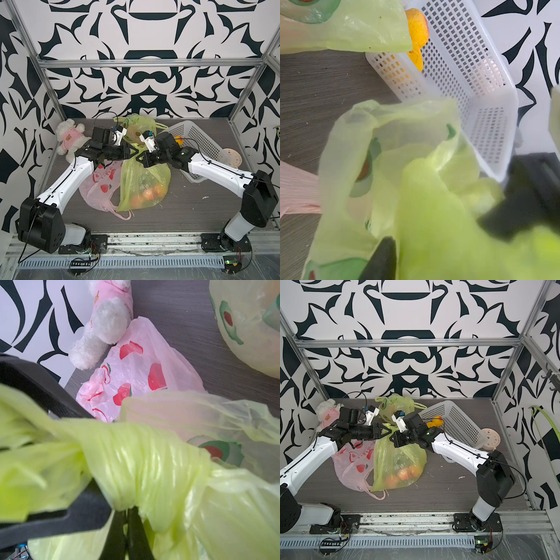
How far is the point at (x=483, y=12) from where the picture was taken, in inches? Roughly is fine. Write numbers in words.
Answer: twenty-seven inches
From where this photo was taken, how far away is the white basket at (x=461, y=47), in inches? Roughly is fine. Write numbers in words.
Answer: nineteen inches
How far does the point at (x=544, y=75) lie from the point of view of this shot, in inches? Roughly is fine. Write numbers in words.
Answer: twenty-five inches
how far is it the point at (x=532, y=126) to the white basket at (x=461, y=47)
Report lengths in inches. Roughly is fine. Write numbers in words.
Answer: sixteen inches
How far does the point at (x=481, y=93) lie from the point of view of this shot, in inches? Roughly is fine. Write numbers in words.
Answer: twenty-one inches
